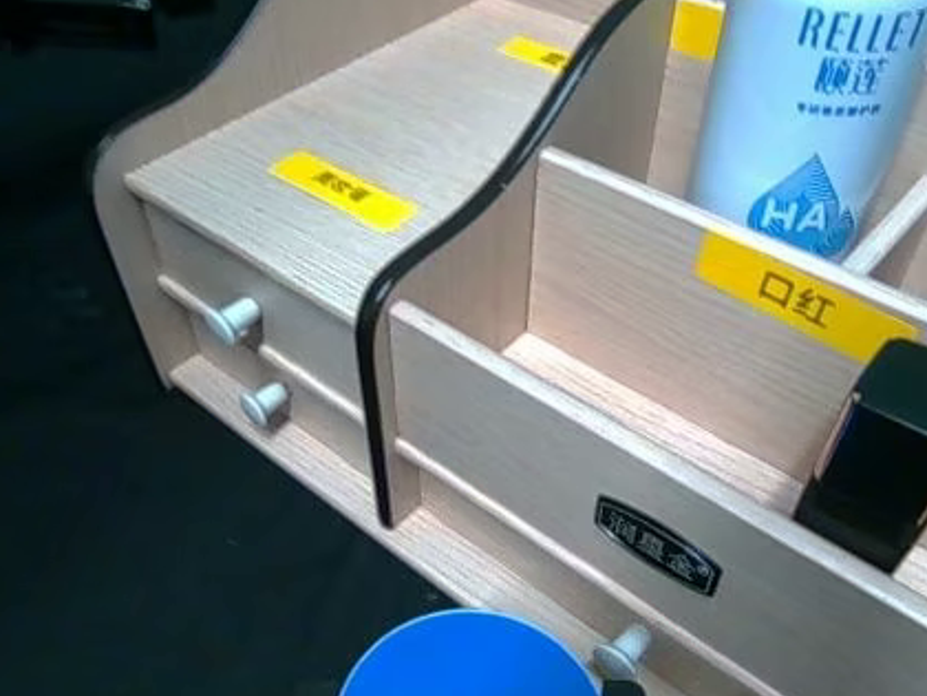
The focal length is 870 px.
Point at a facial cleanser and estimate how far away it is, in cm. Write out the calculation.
Location: (833, 65)
Opposite edges: (725, 18), (917, 92)
Apparent size = sqrt((917 - 725)**2 + (92 - 18)**2) = 206 px
True size ~ 4.3 cm
Depth = focal length * true size / apparent size = 870 * 4.3 / 206 = 18.2 cm
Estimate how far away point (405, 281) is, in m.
0.20
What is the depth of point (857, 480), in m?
0.15
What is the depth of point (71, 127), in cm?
45.0
